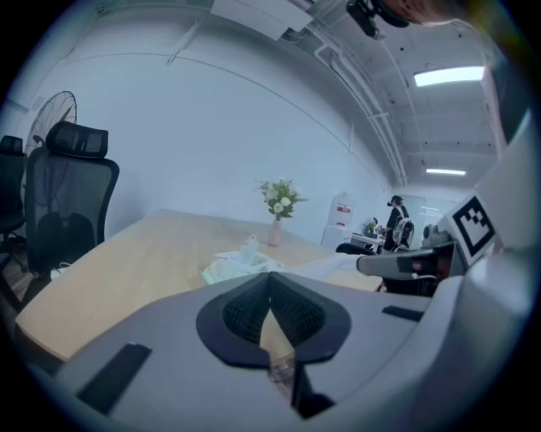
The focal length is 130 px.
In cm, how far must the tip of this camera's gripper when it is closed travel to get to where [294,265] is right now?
34.7

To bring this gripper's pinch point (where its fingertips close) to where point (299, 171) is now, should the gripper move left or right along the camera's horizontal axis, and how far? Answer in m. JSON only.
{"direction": "right", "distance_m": 0.317}

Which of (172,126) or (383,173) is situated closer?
(172,126)

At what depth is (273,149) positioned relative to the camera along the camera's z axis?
3.736 ft

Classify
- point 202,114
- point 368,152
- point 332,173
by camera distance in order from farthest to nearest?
point 368,152 > point 332,173 > point 202,114

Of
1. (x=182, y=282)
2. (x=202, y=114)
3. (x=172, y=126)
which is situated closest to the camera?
(x=182, y=282)

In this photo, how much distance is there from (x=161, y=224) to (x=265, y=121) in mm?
1177

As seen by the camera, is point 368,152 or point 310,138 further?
point 368,152

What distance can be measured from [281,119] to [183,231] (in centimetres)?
131.1

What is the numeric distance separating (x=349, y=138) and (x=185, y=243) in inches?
98.68

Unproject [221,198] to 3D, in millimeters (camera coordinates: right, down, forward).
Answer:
(-392, -118, 991)

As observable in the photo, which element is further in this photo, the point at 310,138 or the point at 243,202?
the point at 310,138

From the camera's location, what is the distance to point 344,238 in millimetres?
1479

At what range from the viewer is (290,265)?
41.5 centimetres

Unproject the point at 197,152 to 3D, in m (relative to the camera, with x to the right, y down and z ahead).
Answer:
(-0.549, -0.465, 0.842)

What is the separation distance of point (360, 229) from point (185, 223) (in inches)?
114.17

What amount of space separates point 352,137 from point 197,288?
105.47 inches

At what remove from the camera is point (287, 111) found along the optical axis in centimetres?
114.3

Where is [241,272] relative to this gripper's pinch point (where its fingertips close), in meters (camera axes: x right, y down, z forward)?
(-0.058, 0.053, 0.101)

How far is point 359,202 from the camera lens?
2.11 m

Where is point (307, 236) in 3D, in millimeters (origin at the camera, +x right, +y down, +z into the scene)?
(465, 291, 1525)

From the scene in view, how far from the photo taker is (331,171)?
158.4 centimetres

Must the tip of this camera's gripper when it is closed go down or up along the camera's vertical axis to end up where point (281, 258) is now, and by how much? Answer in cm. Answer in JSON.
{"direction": "down", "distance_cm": 11.7}

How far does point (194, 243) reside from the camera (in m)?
0.41

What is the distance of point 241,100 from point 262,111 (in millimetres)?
221

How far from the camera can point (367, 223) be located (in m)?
2.48

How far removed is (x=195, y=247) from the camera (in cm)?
37.6
